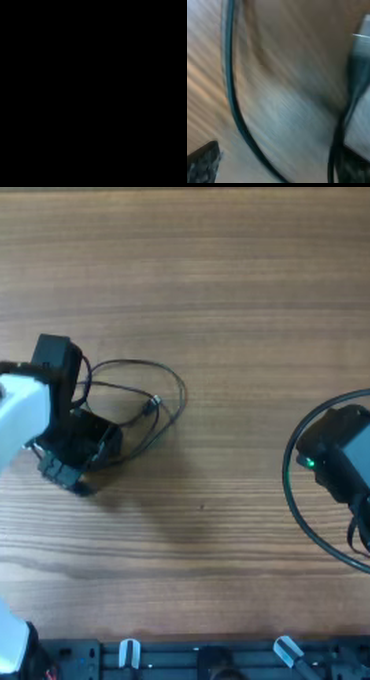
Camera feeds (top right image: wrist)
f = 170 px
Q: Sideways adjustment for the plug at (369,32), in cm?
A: Should be 3.2 cm to the right.
